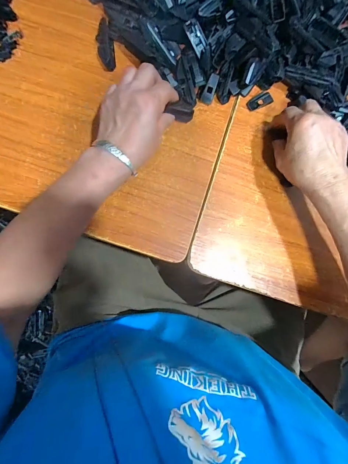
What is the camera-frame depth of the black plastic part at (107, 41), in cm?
38.4
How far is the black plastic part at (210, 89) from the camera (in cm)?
38.3
